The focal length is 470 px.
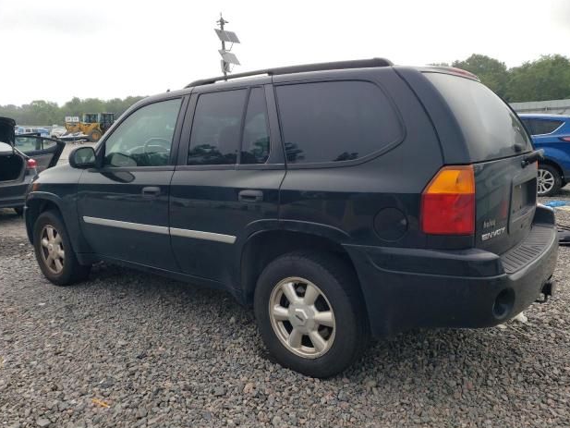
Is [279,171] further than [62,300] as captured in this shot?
No

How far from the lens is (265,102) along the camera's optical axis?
2.98m

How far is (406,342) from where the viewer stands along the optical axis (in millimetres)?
3201

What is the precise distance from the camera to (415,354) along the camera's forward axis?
9.98ft

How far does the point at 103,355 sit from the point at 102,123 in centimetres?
4881

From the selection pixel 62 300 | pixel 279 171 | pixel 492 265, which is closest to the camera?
pixel 492 265

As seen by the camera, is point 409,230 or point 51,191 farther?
point 51,191

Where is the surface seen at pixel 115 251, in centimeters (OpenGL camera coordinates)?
(-144, -32, -394)

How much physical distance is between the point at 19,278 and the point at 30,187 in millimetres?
984

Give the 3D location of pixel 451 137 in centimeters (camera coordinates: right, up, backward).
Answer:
(81, 38, -229)

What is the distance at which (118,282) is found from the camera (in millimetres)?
4664

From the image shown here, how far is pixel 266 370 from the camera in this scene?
290cm

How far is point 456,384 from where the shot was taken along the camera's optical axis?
8.88ft

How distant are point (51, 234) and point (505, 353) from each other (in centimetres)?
405

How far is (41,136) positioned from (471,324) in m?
8.77

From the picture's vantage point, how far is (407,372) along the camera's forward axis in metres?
2.84

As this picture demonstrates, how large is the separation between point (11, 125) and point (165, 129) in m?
5.73

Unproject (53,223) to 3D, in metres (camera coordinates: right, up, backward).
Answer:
(-2.21, -0.09, -4.45)

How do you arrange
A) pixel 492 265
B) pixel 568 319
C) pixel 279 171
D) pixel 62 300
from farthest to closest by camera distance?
pixel 62 300
pixel 568 319
pixel 279 171
pixel 492 265

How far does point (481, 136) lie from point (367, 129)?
1.97 ft

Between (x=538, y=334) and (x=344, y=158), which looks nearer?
(x=344, y=158)

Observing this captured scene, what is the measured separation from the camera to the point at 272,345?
2929 millimetres

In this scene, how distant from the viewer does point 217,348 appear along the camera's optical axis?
3190 millimetres
